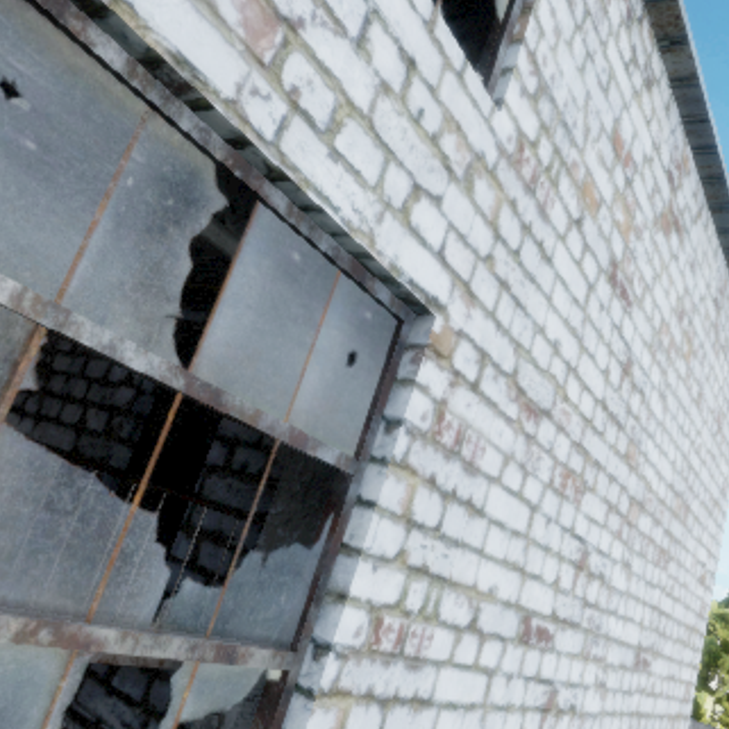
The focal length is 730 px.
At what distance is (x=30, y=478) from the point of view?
24.1 feet

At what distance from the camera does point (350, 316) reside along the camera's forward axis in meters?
5.02

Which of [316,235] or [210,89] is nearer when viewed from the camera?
[210,89]

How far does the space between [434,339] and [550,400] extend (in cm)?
193

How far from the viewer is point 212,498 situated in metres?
5.90

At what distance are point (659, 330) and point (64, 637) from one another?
282 inches

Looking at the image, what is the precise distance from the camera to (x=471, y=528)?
5057 mm

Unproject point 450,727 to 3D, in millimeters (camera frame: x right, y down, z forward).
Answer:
(606, 2516, 5137)

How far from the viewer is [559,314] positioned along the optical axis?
589cm

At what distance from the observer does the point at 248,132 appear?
3.04 m

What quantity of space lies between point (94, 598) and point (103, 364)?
10.8 ft

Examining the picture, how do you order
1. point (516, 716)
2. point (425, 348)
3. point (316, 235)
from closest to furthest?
point (316, 235)
point (425, 348)
point (516, 716)

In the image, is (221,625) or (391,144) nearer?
(391,144)

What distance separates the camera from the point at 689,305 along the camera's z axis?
9.13 metres

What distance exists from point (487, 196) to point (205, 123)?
7.36 feet

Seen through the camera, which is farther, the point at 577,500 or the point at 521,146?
the point at 577,500

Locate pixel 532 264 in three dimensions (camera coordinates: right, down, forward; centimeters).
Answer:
(126, -75, 538)

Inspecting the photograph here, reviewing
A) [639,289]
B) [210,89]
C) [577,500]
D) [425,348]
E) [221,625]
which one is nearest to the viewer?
[210,89]

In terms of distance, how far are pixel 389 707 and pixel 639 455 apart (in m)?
4.75

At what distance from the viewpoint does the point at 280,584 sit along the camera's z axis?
187 inches

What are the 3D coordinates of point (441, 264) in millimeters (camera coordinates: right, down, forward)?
(472, -610, 4373)

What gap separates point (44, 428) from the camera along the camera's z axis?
7.54m

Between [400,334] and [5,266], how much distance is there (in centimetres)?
689
